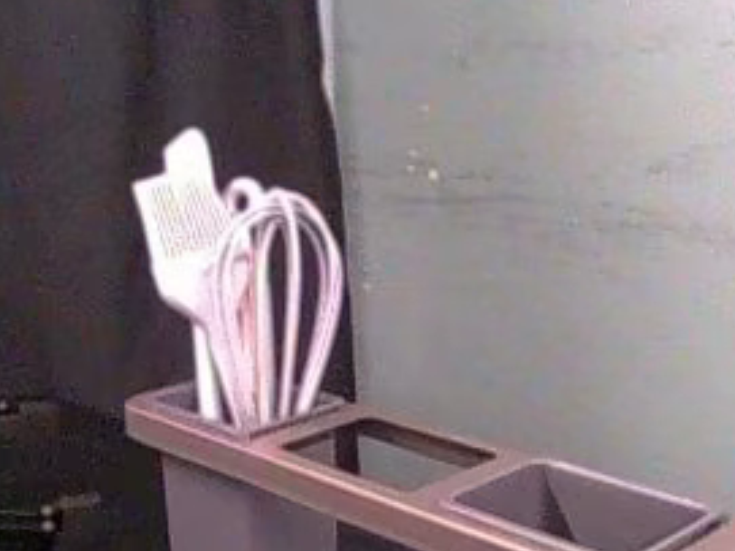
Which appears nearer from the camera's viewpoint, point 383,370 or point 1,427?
point 1,427

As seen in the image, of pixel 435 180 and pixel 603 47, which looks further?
pixel 435 180

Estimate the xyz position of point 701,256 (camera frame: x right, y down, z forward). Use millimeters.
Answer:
(254, -13, 843)

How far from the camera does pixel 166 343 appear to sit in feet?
3.37

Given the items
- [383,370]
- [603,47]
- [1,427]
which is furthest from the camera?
[383,370]

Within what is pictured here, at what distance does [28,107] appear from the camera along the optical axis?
0.92 m

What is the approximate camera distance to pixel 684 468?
880 millimetres

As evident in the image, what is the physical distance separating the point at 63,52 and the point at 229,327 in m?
0.61

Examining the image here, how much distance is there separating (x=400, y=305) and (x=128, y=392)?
0.906 feet

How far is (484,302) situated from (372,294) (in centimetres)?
13.2

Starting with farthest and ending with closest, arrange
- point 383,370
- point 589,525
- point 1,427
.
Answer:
point 383,370, point 1,427, point 589,525

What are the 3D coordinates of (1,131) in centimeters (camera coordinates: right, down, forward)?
(-31.2, -12.2, 91.0)

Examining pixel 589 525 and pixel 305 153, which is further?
pixel 305 153

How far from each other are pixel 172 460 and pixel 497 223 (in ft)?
1.96

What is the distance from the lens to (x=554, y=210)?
91.9cm

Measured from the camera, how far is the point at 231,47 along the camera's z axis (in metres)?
0.99

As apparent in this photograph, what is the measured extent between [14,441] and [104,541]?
15.0 centimetres

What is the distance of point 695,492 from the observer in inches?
34.54

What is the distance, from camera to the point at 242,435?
0.36 m

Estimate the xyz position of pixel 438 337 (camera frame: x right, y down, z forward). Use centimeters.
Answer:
(6.6, 6.1, 102.6)

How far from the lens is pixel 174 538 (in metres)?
0.41

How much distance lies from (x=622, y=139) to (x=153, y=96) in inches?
16.17

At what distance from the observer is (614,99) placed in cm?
86.9
